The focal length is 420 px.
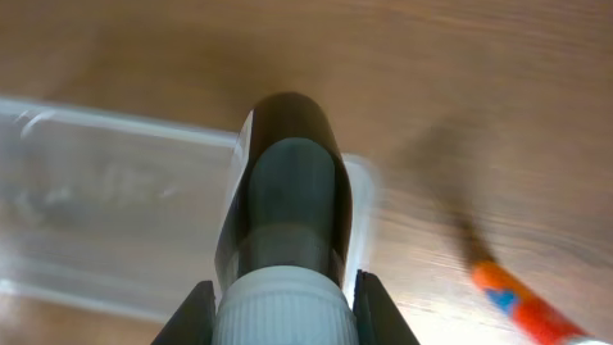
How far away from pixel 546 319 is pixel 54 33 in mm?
439

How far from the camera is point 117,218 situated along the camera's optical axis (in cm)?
37.0

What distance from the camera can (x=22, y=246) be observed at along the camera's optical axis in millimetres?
372

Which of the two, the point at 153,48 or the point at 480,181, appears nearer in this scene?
the point at 153,48

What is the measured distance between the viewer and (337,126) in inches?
14.23

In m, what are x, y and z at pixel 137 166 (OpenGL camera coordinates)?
(-0.152, 0.006, -0.362)

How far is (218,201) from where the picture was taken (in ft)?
1.213

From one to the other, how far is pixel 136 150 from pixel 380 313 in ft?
1.089

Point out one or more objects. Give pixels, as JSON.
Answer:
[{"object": "dark cylindrical bottle", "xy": [286, 184]}]

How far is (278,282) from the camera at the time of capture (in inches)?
3.19

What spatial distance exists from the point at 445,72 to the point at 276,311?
326 millimetres

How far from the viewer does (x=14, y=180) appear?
361mm

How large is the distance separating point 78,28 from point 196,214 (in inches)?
7.71

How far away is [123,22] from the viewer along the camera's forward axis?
1.123 feet

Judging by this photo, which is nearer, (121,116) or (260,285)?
(260,285)

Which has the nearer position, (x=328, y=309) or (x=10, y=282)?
(x=328, y=309)

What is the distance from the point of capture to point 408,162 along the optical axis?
369 millimetres

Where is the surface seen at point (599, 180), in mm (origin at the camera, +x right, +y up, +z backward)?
(245, -6, -376)
